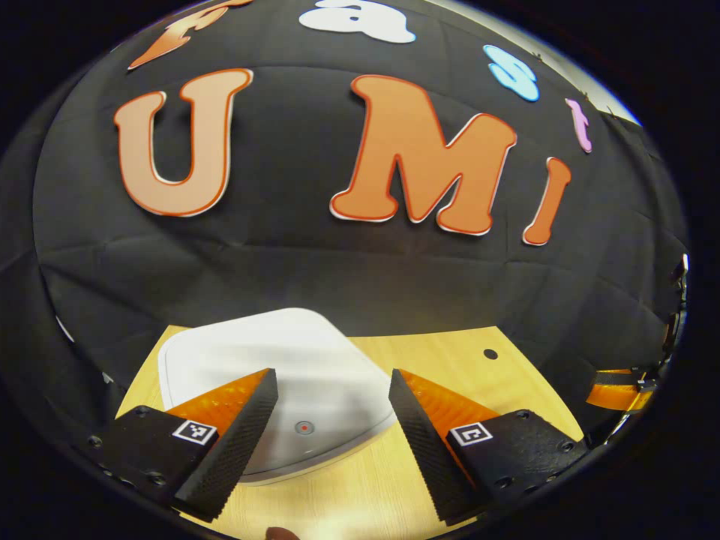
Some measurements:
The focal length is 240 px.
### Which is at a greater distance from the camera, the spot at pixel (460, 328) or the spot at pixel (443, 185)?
the spot at pixel (460, 328)

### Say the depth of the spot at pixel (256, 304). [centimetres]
about 52.1 cm

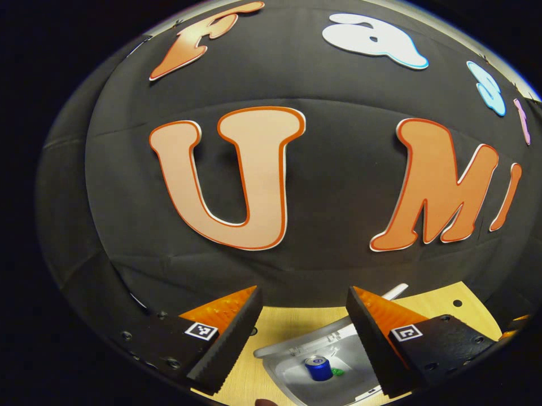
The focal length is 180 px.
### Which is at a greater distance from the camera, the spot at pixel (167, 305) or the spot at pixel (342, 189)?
the spot at pixel (167, 305)

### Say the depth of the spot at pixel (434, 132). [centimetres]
about 21.5 cm

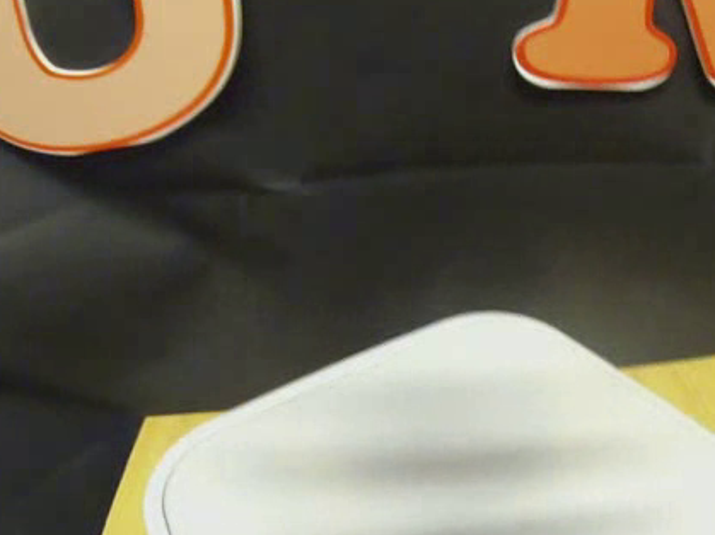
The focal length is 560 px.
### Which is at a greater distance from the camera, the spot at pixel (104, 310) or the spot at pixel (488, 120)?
the spot at pixel (104, 310)

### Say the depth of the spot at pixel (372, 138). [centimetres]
about 40.1 cm

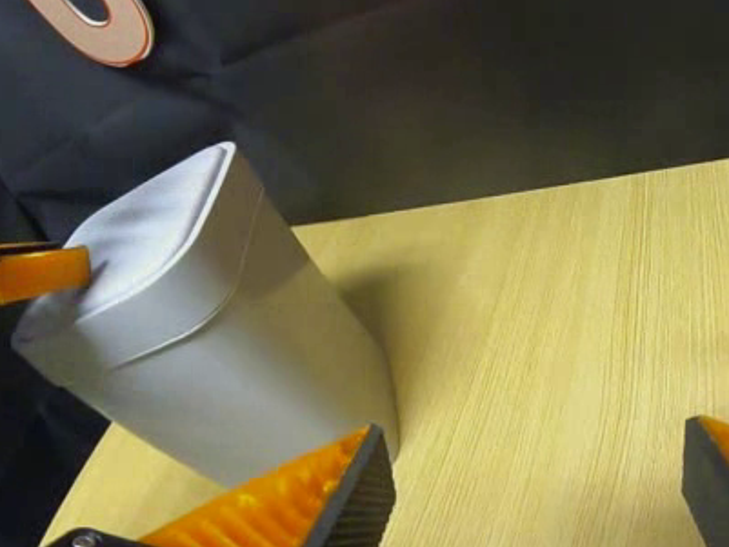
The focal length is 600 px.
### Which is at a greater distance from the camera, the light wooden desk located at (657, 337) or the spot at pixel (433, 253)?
the spot at pixel (433, 253)

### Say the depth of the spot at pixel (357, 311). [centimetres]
about 75.1 cm

